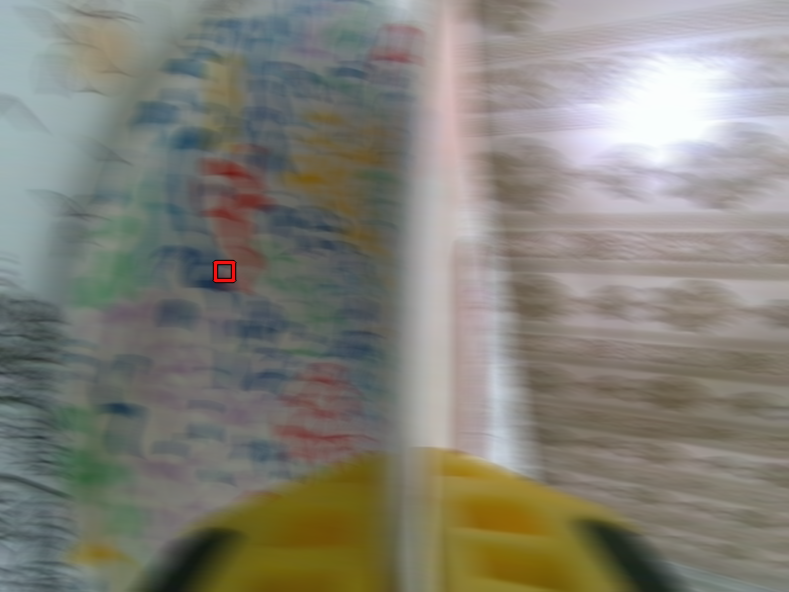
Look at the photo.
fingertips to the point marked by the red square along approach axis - 39 mm
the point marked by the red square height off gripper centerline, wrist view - up by 26 mm
